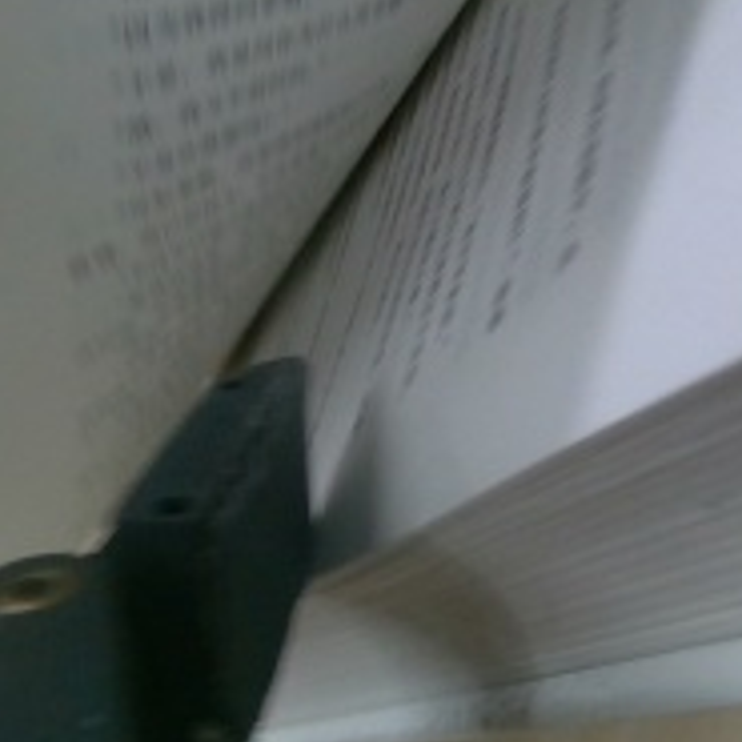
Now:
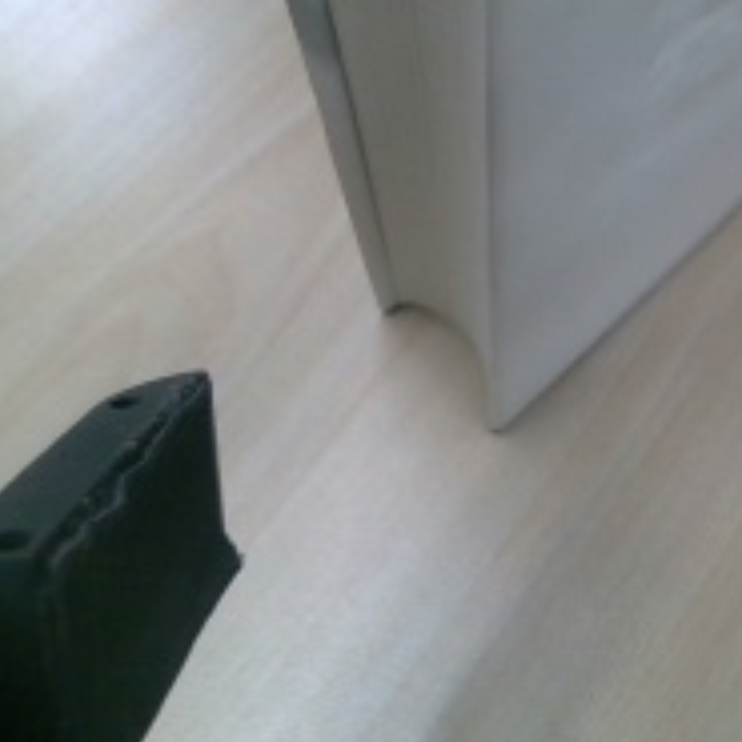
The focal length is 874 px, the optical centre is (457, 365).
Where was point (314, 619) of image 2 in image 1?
out of view
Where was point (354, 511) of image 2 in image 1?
out of view
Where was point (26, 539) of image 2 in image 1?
on the gripper
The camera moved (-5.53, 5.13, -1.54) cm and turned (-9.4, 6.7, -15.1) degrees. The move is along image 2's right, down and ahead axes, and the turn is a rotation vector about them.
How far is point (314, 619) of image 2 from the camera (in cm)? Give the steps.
In image 1: out of view, so can't triangulate
Estimated depth ≈ 18.0 cm
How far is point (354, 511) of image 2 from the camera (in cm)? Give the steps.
In image 1: out of view, so can't triangulate
Estimated depth ≈ 19.0 cm
